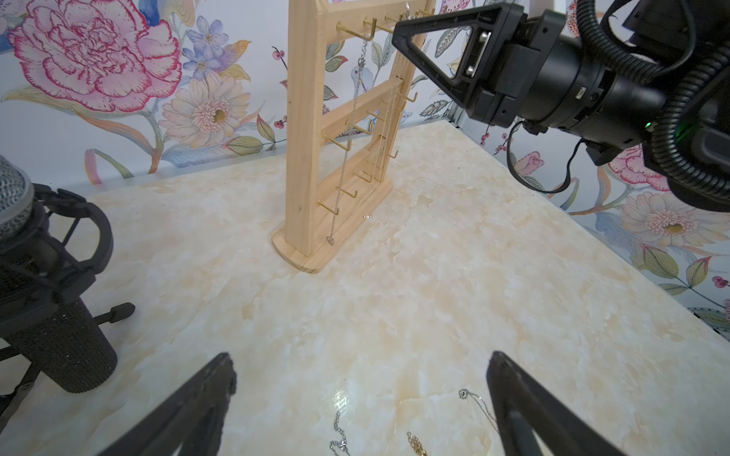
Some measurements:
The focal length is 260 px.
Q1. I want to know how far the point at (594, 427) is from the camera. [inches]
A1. About 12.4 in

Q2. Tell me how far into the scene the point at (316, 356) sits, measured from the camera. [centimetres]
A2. About 29.7 cm

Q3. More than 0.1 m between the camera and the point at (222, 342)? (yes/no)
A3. Yes

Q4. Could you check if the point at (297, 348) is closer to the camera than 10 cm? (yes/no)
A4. No

